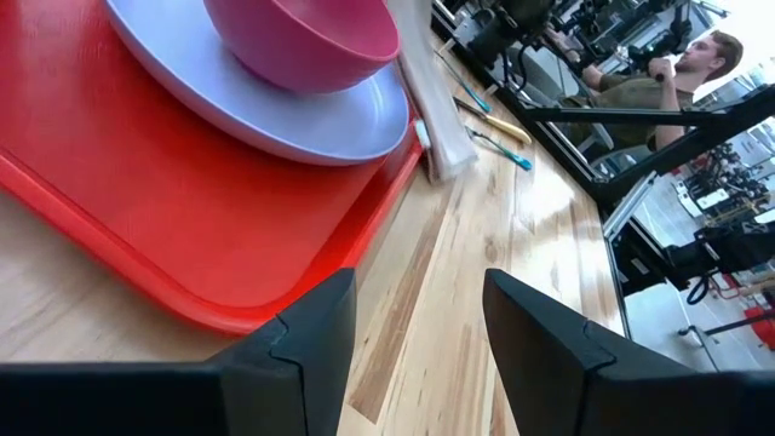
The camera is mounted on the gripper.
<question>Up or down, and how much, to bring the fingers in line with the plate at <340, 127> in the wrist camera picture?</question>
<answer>Up 1.7 cm</answer>
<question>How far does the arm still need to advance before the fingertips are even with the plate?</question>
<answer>23.6 cm</answer>
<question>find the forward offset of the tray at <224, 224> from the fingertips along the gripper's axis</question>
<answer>10.8 cm</answer>
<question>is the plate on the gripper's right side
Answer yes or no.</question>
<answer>No</answer>
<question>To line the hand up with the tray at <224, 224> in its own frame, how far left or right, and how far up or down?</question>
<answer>Left 10.3 cm, down 2.1 cm</answer>
